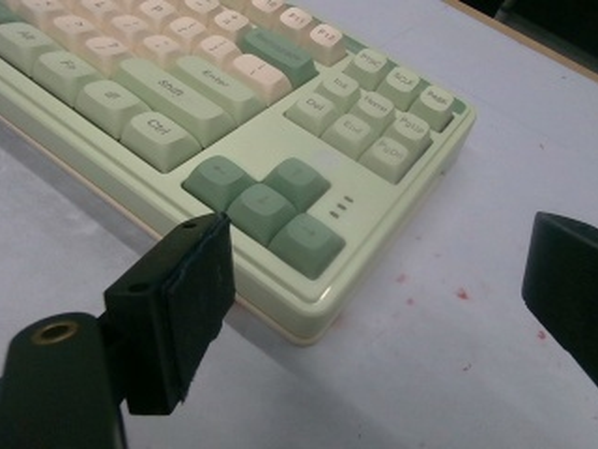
### If this photo were flipped vertically, which side would the Shift key seen at [165, 92] be on, right or left?
Left

### If the Shift key seen at [165, 92] were pushed directly away from the centre of the photo, which way would it move in the image, left or right?
Left

